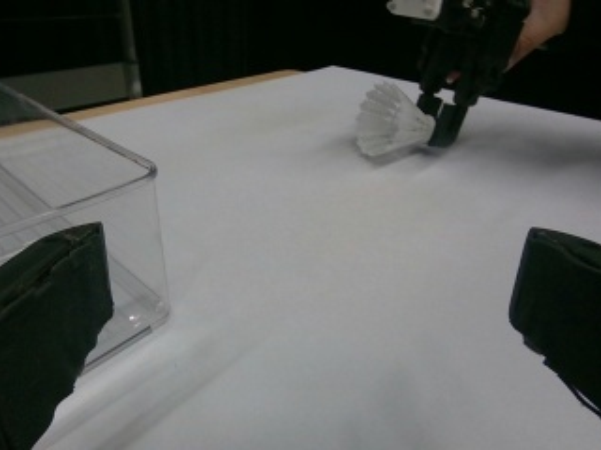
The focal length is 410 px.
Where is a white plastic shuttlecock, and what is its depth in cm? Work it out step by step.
Position in the image: (395, 126)
Opposite edges: (365, 152), (410, 102)
Size in the image = √((410 − 365)² + (152 − 102)²) = 67 px
Physical size ≈ 5.7 cm
Depth = focal length × physical size ÷ size in the image = 410 × 5.7 ÷ 67 = 34.9 cm
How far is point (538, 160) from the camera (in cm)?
39.3
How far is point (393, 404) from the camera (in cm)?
16.5
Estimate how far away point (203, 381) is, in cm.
17.0
